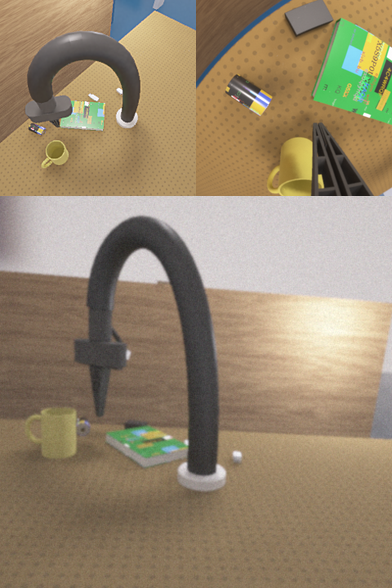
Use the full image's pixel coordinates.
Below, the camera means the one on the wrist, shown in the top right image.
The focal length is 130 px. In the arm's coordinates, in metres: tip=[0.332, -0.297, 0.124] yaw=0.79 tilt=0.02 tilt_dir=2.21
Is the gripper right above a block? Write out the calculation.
Block: pixel (308, 17)
Spot straight below the gripper: (309, 105)
Error right in the image ≈ -0.007 m
Error up in the image ≈ 0.128 m
Image right, in the arm's axes = (cos(yaw), sin(yaw)) = (cos(0.79), sin(0.79)) = (0.704, 0.710)
Image up, in the arm's axes = (-sin(yaw), cos(yaw)) = (-0.710, 0.704)
Move = error right · image right + error up · image up = -0.007 · (0.704, 0.710) + 0.128 · (-0.710, 0.704) = (-0.096, 0.085) m
Target = tip + move = (0.332, -0.297) + (-0.096, 0.085) = (0.236, -0.212) m
Length of the move = √((-0.096)² + 0.085²) = 0.128 m
Lined up (within 0.02 m)? 0.128 ≥ 0.02, so no
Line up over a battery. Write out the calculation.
Battery: pixel (248, 94)
Spot straight below the gripper: (309, 105)
Error right in the image ≈ -0.085 m
Error up in the image ≈ 0.029 m
Image right, in the arm's axes = (cos(yaw), sin(yaw)) = (cos(0.79), sin(0.79)) = (0.704, 0.710)
Image up, in the arm's axes = (-sin(yaw), cos(yaw)) = (-0.710, 0.704)
Move = error right · image right + error up · image up = -0.085 · (0.704, 0.710) + 0.029 · (-0.710, 0.704) = (-0.080, -0.040) m
Target = tip + move = (0.332, -0.297) + (-0.080, -0.040) = (0.252, -0.337) m
Length of the move = √((-0.080)² + (-0.040)²) = 0.089 m
Lined up to begin with (within 0.02 m)? 0.089 ≥ 0.02, so no
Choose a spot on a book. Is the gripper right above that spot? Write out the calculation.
Book: pixel (363, 74)
Spot straight below the gripper: (309, 105)
Error right in the image ≈ 0.075 m
Error up in the image ≈ 0.057 m
Image right, in the arm's axes = (cos(yaw), sin(yaw)) = (cos(0.79), sin(0.79)) = (0.704, 0.710)
Image up, in the arm's axes = (-sin(yaw), cos(yaw)) = (-0.710, 0.704)
Move = error right · image right + error up · image up = 0.075 · (0.704, 0.710) + 0.057 · (-0.710, 0.704) = (0.012, 0.093) m
Target = tip + move = (0.332, -0.297) + (0.012, 0.093) = (0.344, -0.204) m
Length of the move = √(0.012² + 0.093²) = 0.094 m
Lined up (within 0.02 m)? 0.094 ≥ 0.02, so no
